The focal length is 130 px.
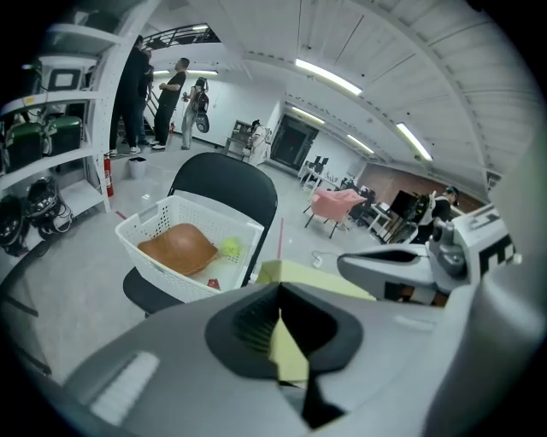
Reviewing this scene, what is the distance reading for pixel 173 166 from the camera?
187.5cm

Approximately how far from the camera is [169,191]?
428 millimetres

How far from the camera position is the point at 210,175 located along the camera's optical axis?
1.506ft

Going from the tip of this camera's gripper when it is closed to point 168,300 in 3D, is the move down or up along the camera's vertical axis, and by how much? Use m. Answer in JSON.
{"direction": "down", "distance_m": 0.204}

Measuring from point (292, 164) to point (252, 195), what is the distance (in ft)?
18.181

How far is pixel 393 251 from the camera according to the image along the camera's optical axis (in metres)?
0.114

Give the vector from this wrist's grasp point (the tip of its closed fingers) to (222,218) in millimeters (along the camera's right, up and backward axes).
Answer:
(-198, 50, -314)

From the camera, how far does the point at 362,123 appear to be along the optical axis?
9.883 feet

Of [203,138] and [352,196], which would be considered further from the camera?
[203,138]

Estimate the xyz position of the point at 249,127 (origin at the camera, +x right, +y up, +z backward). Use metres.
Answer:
(-0.864, 2.715, -3.347)

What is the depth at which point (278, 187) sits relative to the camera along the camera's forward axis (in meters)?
3.339

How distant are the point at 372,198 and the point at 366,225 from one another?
3.321 ft

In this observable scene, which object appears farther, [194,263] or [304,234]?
[304,234]

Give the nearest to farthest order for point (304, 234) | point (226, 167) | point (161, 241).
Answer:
point (161, 241) → point (226, 167) → point (304, 234)

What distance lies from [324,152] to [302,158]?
0.988 meters

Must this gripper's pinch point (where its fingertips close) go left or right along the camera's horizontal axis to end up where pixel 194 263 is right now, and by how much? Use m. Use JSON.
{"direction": "left", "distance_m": 0.290}

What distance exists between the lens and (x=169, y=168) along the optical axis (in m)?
1.782

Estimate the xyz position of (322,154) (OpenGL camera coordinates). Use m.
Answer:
(1.904, 2.708, -5.032)

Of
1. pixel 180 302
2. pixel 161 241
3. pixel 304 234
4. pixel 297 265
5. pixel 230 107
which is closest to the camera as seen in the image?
pixel 180 302

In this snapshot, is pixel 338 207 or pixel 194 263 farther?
pixel 338 207

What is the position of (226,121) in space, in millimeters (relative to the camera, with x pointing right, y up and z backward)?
(-1614, 3008, -3299)

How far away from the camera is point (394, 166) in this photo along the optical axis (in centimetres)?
380.6

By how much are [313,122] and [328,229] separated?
456.8 centimetres

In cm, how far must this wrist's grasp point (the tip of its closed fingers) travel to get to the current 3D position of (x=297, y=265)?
57.4

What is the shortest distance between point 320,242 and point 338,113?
13.737 feet

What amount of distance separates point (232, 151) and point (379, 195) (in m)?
5.596

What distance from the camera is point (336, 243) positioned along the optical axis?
79.40 inches
